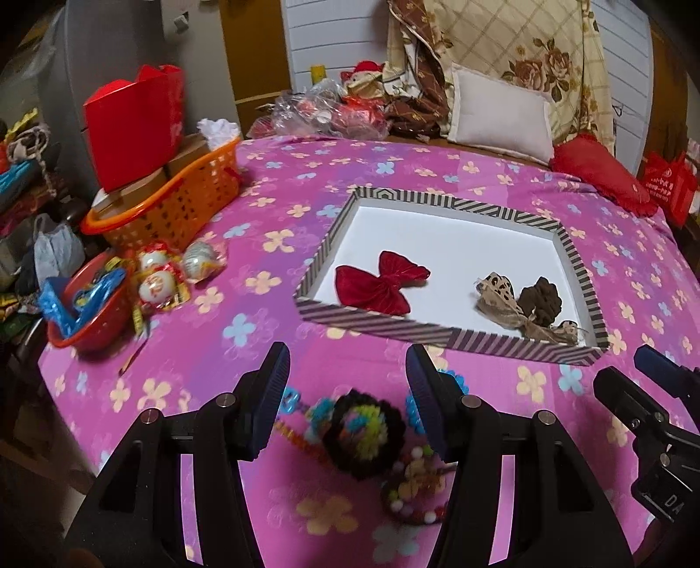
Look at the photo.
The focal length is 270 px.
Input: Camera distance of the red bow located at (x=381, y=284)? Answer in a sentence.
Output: It's roughly 26.7 centimetres from the lens.
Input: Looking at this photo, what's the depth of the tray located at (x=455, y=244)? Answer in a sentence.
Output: It's about 33.2 centimetres away.
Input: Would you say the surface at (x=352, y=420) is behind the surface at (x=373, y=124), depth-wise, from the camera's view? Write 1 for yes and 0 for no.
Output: 0
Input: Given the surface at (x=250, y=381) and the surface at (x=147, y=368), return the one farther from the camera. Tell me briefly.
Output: The surface at (x=147, y=368), by depth.
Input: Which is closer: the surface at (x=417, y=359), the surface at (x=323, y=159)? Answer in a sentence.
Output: It's the surface at (x=417, y=359).
